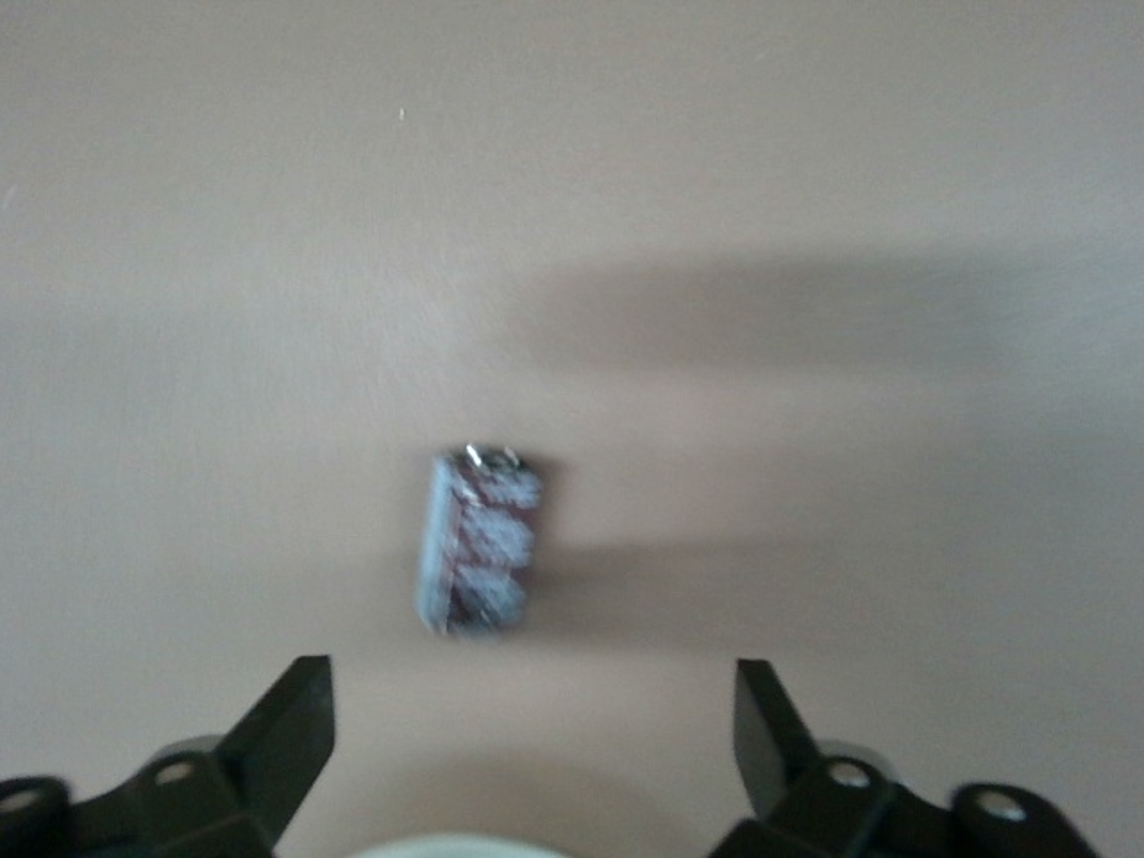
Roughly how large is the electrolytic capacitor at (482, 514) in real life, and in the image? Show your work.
Physical span ≈ 5.2 cm
Opposite edges: (466, 632), (491, 448)
Apparent span = sqrt((491 - 466)^2 + (632 - 448)^2) = 186 px
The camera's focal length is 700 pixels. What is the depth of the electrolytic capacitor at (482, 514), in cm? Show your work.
Depth = focal length * physical span / apparent span = 700 * 5.2 / 186 = 19.6 cm
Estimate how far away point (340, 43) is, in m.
0.194
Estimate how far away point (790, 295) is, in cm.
19.5
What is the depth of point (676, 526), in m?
0.208
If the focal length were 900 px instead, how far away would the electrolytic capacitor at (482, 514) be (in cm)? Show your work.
Depth = focal length * physical span / apparent span = 900 * 5.2 / 186 = 25.2 cm
